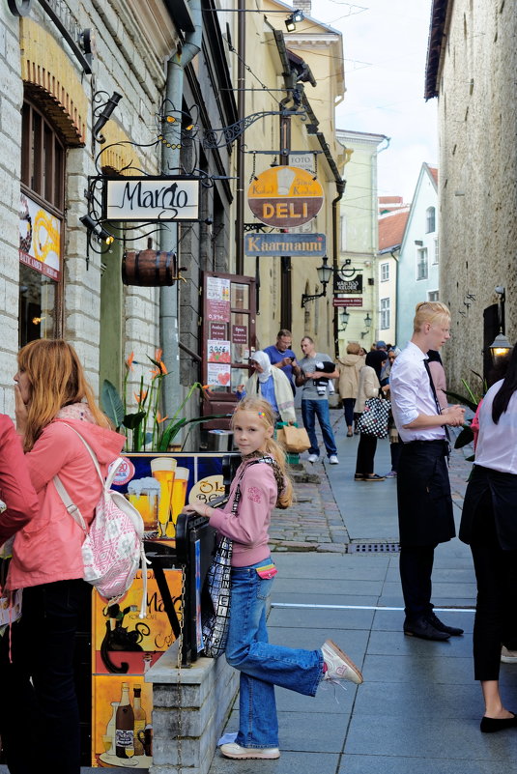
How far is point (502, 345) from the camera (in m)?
8.996
